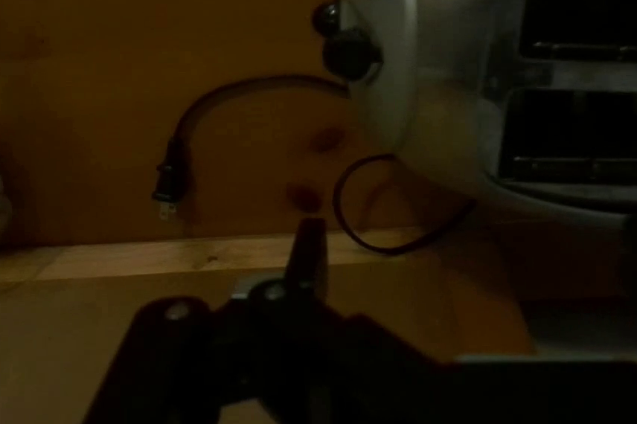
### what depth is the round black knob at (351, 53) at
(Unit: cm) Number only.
22.2

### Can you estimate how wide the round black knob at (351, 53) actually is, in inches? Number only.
0.9

